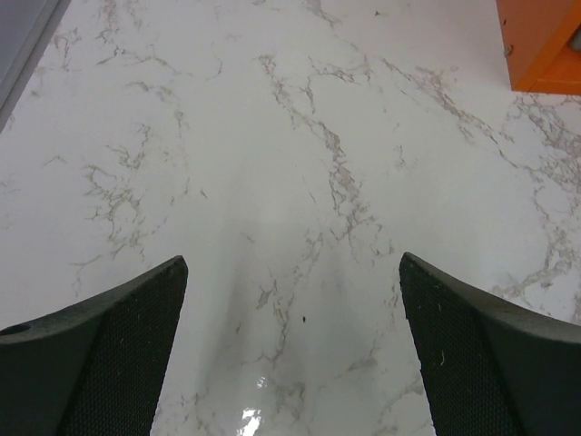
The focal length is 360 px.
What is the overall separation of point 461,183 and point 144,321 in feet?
0.690

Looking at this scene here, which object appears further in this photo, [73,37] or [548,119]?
[73,37]

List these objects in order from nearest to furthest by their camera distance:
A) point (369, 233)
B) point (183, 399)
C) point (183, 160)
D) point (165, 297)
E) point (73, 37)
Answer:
point (165, 297) → point (183, 399) → point (369, 233) → point (183, 160) → point (73, 37)

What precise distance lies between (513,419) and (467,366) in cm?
1.8

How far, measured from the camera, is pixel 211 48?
0.986ft

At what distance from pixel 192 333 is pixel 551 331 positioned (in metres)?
0.177

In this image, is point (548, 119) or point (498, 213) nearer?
point (498, 213)

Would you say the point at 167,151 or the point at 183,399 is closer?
the point at 183,399

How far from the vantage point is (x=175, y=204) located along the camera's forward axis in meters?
0.238

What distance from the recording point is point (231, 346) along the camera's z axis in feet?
0.653

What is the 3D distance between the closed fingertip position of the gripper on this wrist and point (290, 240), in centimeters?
7.6

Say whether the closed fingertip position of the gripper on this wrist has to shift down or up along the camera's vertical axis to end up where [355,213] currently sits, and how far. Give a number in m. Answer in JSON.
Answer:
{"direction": "up", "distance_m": 0.022}

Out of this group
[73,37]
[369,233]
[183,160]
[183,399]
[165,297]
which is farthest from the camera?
[73,37]

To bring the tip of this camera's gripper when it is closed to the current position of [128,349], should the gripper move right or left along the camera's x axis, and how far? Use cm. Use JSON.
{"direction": "left", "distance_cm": 4.5}

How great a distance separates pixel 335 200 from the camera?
0.771ft

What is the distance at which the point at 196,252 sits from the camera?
0.224 metres

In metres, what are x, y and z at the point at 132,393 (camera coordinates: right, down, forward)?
(-0.047, 0.050, 0.101)

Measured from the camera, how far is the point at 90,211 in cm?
23.9

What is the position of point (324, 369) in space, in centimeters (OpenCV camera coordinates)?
(1.6, 8.1, 19.2)

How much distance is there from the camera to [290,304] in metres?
0.208

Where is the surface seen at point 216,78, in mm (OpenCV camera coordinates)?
(-64, -114, 285)

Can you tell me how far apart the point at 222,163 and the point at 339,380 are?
0.158 meters

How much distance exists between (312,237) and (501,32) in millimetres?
244

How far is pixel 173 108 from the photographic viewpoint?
274 mm

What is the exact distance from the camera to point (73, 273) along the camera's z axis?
0.723 ft

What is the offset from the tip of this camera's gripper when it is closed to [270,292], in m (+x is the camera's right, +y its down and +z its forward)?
(-0.013, 0.025, 0.062)

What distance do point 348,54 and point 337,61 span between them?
12 millimetres
